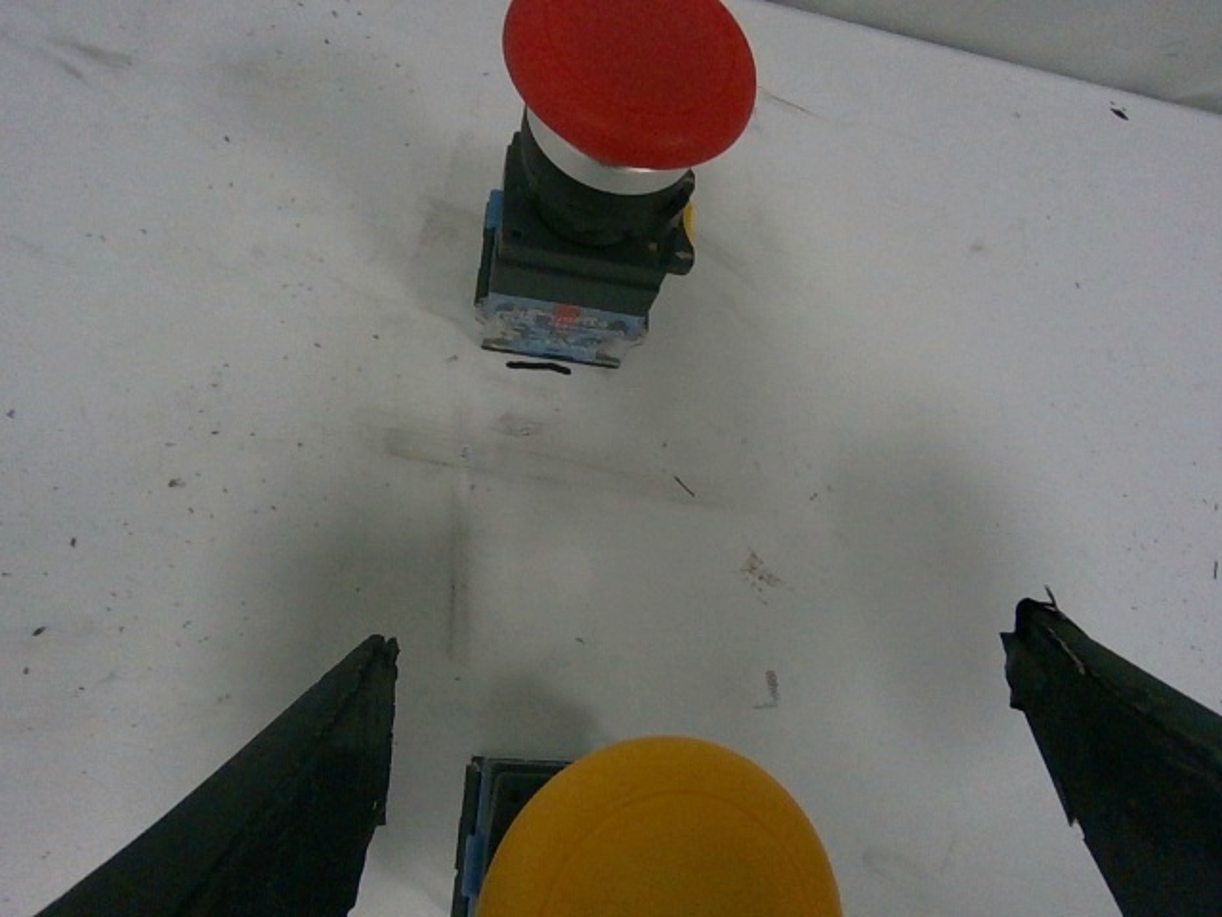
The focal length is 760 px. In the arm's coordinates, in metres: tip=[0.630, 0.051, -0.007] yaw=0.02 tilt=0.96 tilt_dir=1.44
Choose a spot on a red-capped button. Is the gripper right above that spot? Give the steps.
Red-capped button: at (642, 81)
Spot straight below the gripper: (581, 696)
Error right in the image ~ -0.010 m (measured in the arm's xy plane; from this camera angle, the point appears right of the landing spot)
Error up in the image ~ 0.077 m
Image right, in the arm's axes = (cos(yaw), sin(yaw)) = (cos(0.02), sin(0.02)) = (1.000, 0.020)
Image up, in the arm's axes = (-sin(yaw), cos(yaw)) = (-0.020, 1.000)
Move = error right * image right + error up * image up = -0.010 * (1.000, 0.020) + 0.077 * (-0.020, 1.000) = (-0.012, 0.077) m
New position = tip + move = (0.630, 0.051) + (-0.012, 0.077) = (0.618, 0.128) m
Length of the move = sqrt((-0.012)**2 + 0.077**2) = 0.078 m
Lined up (within 0.02 m)? 0.078 >= 0.02, so no
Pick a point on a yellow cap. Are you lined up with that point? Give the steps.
Yellow cap: at (655, 826)
Spot straight below the gripper: (581, 696)
Error right in the image ~ -0.006 m (measured in the arm's xy plane; from this camera angle, the point appears right of the landing spot)
Error up in the image ~ -0.023 m
Image right, in the arm's axes = (cos(yaw), sin(yaw)) = (cos(0.02), sin(0.02)) = (1.000, 0.020)
Image up, in the arm's axes = (-sin(yaw), cos(yaw)) = (-0.020, 1.000)
Move = error right * image right + error up * image up = -0.006 * (1.000, 0.020) + (-0.023) * (-0.020, 1.000) = (-0.006, -0.023) m
New position = tip + move = (0.630, 0.051) + (-0.006, -0.023) = (0.624, 0.028) m
Length of the move = sqrt((-0.006)**2 + (-0.023)**2) = 0.024 m
Lined up (within 0.02 m)? 0.024 >= 0.02, so no
